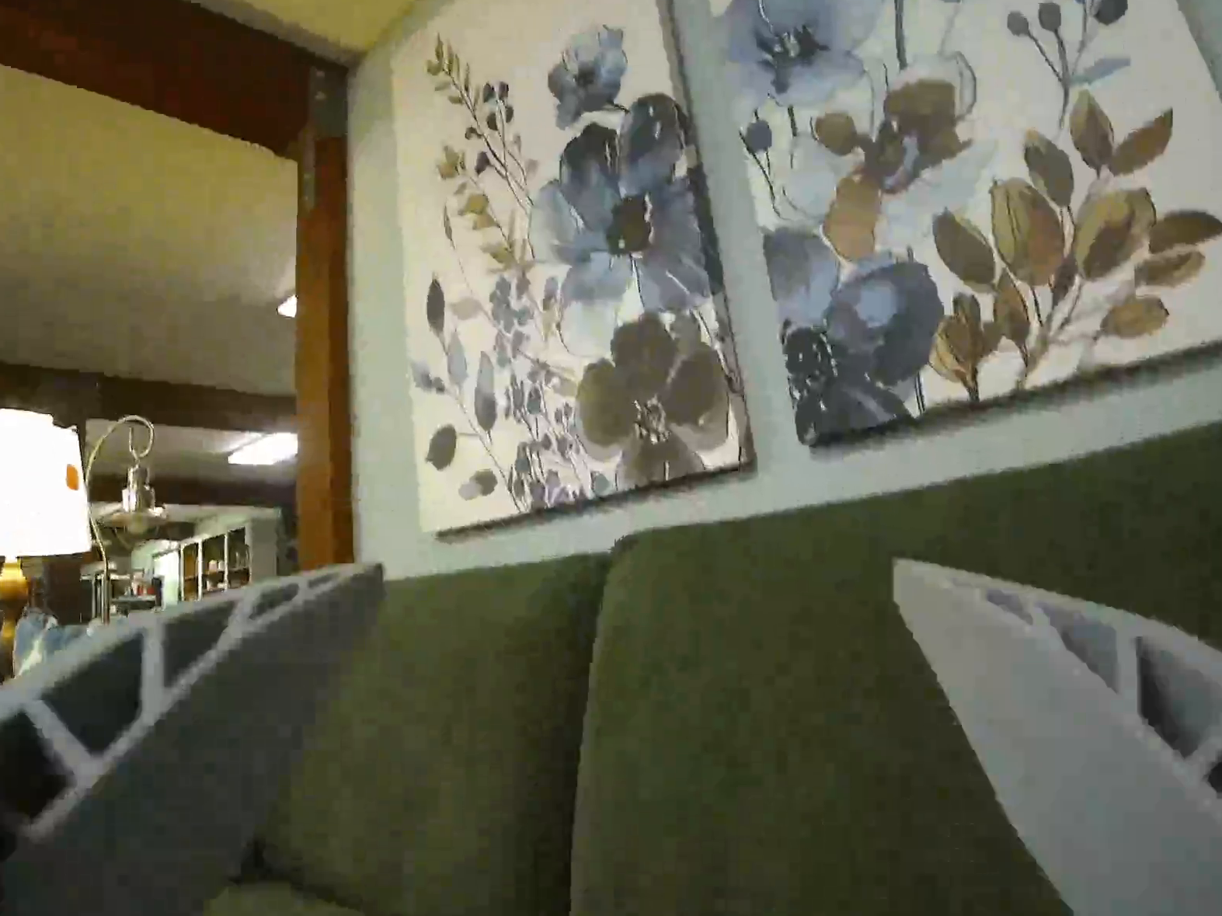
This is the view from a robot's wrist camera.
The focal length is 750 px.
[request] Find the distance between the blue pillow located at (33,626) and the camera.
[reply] 100.9 cm
